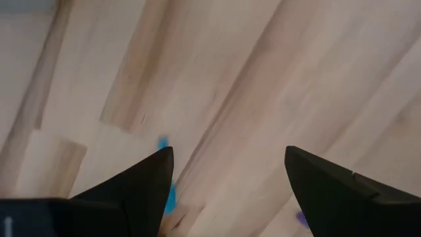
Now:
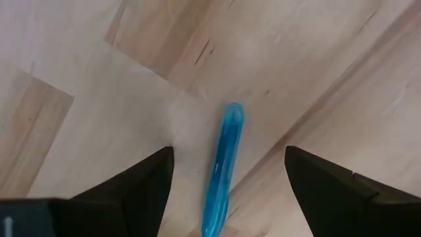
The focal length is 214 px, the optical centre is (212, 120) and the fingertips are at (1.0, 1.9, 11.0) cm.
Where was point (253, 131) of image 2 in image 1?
[178, 147]
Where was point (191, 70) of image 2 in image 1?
[139, 127]
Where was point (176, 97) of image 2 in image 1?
[135, 140]
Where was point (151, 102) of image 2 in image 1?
[124, 144]
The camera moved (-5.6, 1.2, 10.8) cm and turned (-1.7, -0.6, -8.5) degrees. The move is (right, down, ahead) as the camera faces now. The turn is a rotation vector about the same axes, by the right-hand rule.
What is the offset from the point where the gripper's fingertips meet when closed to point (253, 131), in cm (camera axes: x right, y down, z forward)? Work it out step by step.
In image 1: (178, 147)
Lens distortion: small
Without the rotation = (178, 147) rotated by (1.7, 0.6, 8.5) degrees = (177, 135)
Disparity in x = 177 - 253 = -76 px
Pixels from centre = 177 - 212 = -35 px
Depth = (focal length × move right - pixels from centre × move ahead) / disparity = (214 × (-5.6) - (-35) × 10.8) / (-76) = (-1198.4 - (-378)) / (-76) = -820.4 / (-76) = 10.8 cm
Right of the camera = (x - centre x) × depth / focal length = (253 - 212) × 10.8 / 214 = 2.1 cm
Down from the camera = (y - centre y) × depth / focal length = (131 - 120) × 10.8 / 214 = 0.6 cm
From the fingertips = (right, down, depth) - fingertips = (2.1, 0.6, 10.8) - (1.0, 1.9, 11.0) = (1.1, -1.3, -0.2) cm
Is that point where the fingertips would close? maybe
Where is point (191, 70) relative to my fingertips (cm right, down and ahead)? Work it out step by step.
In image 1: (139, 127)
Lens distortion: small
Without the rotation = (139, 127) rotated by (1.7, 0.6, 8.5) degrees = (142, 110)
Disparity in x = 142 - 191 = -49 px
Pixels from centre = 142 - 212 = -70 px
Depth = (focal length × move right - pixels from centre × move ahead) / disparity = (214 × (-5.6) - (-70) × 10.8) / (-49) = (-1198.4 - (-756)) / (-49) = -442.4 / (-49) = 9.0 cm
Right of the camera = (x - centre x) × depth / focal length = (191 - 212) × 9.0 / 214 = -0.9 cm
Down from the camera = (y - centre y) × depth / focal length = (70 - 120) × 9.0 / 214 = -2.1 cm
From the fingertips = (right, down, depth) - fingertips = (-0.9, -2.1, 9.0) - (1.0, 1.9, 11.0) = (-1.9, -4.0, -2.0) cm
Is that point where the fingertips would close? no
